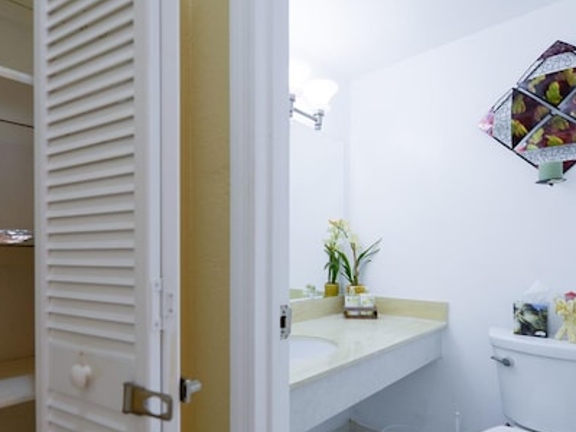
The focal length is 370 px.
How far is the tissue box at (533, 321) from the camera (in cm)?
163.0
